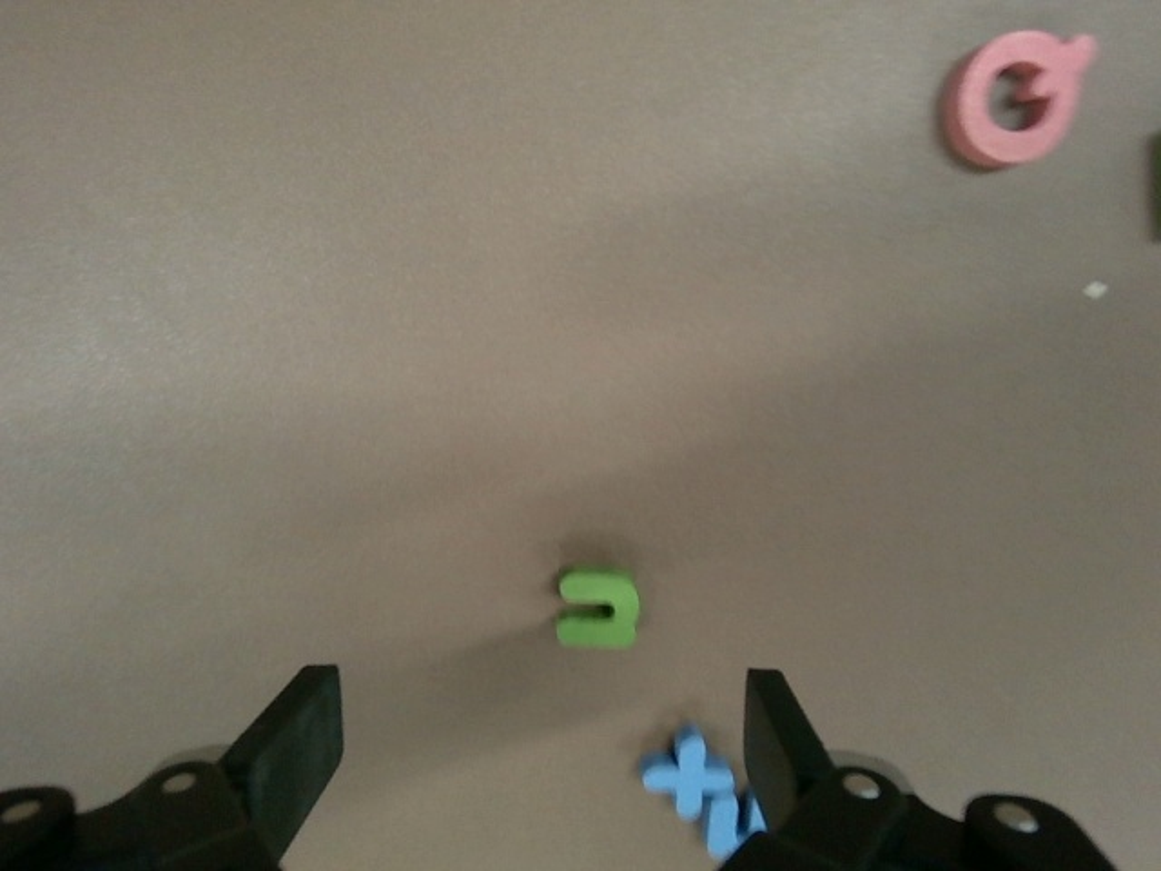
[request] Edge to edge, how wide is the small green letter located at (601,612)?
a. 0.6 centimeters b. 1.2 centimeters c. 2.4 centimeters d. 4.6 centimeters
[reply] c
